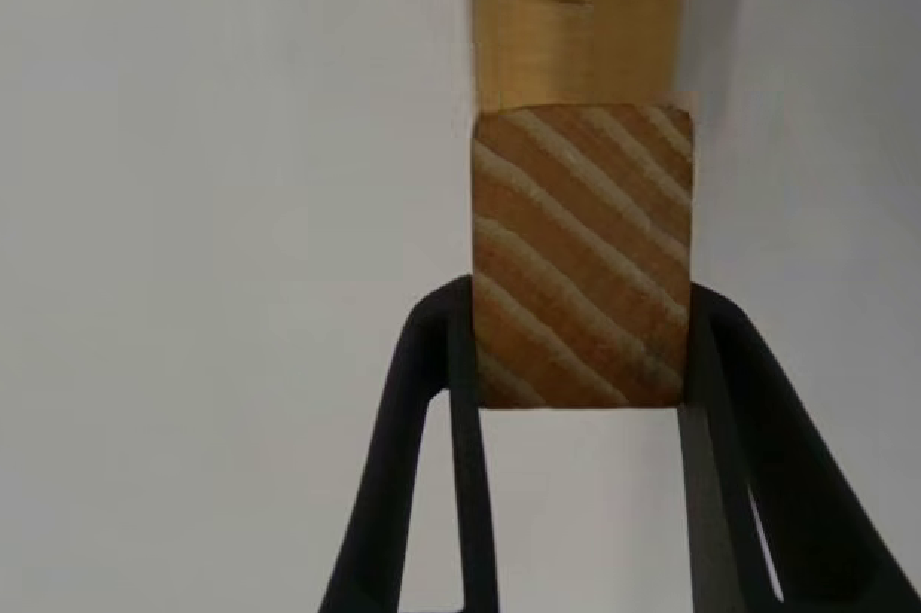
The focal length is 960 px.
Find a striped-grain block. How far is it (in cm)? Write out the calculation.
Pixel: (581, 167)
Opposite edges: (582, 106), (582, 406)
Apparent span = 406 - 106 = 300 px
Real span ≈ 3.4 cm
Distance from the camera = focal length × real span / apparent span = 960 × 3.4 / 300 = 10.9 cm
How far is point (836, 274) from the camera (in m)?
0.199
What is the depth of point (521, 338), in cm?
11.2
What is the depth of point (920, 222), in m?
0.187
